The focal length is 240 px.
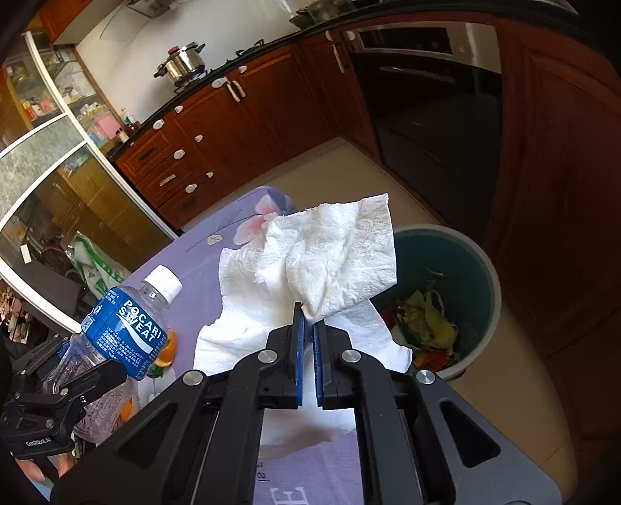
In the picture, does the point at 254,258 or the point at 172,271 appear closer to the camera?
the point at 254,258

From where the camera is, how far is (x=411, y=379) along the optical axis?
64mm

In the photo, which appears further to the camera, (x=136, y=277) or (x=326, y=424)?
(x=136, y=277)

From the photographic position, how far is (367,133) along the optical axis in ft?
3.039

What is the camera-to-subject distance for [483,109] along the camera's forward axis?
28.9 cm

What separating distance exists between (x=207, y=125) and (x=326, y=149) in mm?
731

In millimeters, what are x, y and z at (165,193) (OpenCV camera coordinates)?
(-876, -354, 1267)

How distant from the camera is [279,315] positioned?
13.3 cm

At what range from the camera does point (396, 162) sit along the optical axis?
85.9 centimetres

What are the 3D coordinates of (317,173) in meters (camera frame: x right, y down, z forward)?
(0.060, -0.435, 1.312)

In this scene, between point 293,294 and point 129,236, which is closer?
point 293,294

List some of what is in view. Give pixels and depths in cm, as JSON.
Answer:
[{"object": "kitchen cabinets", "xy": [217, 128], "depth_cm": 112.4}, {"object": "bin", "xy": [481, 272], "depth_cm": 27.0}]

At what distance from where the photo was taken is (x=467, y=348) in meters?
0.306

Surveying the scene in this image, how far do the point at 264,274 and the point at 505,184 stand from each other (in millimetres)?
486

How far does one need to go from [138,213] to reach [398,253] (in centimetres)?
146.4

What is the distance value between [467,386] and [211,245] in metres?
0.744

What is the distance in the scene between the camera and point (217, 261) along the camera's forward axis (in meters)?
0.401

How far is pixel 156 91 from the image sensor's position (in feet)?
3.886
